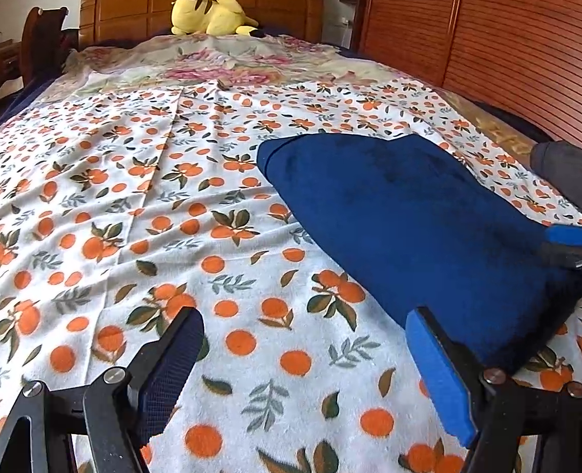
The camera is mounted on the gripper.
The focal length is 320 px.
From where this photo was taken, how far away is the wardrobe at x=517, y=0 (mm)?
Somewhere near 566 millimeters.

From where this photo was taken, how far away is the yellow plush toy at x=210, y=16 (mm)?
Somewhere near 1215 millimeters.

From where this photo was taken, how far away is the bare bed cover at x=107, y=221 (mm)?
Somewhere near 285 millimeters.

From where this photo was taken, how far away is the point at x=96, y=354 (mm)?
Somewhere near 170 millimeters.

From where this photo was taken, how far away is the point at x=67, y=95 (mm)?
Somewhere near 682 millimeters.

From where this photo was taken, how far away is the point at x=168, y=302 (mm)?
Somewhere near 216 millimeters.

